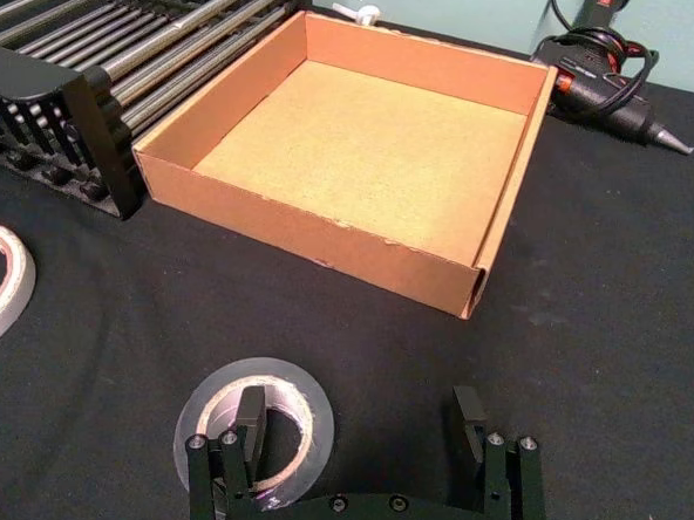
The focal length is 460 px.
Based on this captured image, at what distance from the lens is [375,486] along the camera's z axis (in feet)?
0.59

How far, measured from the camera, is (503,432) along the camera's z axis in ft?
0.64

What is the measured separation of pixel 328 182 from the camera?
0.29 meters

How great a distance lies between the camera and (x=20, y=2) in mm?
364

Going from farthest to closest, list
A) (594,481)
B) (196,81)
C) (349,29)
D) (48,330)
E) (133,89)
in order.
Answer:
(349,29) > (196,81) > (133,89) > (48,330) > (594,481)

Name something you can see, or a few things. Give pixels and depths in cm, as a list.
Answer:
- brown box (352,150): 31.2 cm
- silver tape (317,397): 19.3 cm

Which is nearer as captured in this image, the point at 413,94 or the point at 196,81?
the point at 196,81

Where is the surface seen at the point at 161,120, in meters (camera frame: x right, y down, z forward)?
(-0.113, -0.085, 0.278)

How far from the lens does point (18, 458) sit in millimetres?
185

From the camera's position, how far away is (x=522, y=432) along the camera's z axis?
19.5 centimetres

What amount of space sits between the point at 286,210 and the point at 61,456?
0.14m

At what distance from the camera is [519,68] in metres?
0.32

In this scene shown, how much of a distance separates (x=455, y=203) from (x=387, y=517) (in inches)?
7.82

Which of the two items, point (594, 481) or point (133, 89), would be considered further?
point (133, 89)

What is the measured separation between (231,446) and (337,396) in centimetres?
6.2

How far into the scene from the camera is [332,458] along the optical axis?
0.19 m

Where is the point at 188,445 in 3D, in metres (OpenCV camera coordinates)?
(-0.053, 0.062, 0.151)

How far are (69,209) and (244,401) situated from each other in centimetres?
18.7
